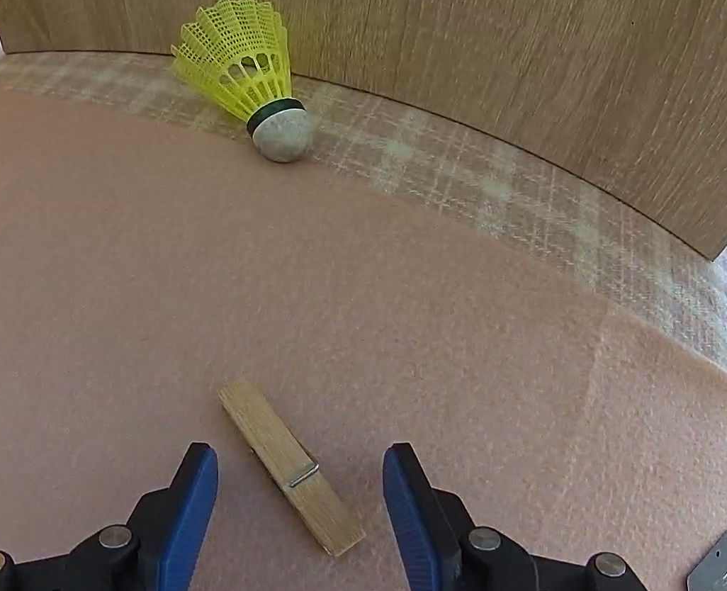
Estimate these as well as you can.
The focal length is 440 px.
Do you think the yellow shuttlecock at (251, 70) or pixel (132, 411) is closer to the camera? Pixel (132, 411)
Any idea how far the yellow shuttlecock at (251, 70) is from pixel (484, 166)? 11 cm
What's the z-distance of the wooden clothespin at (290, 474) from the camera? 11 cm
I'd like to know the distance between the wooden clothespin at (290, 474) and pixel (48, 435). 9 cm
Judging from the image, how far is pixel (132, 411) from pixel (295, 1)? 20 cm
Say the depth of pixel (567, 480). 13 cm
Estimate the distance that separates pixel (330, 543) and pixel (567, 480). 8 cm
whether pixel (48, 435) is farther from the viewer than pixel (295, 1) No
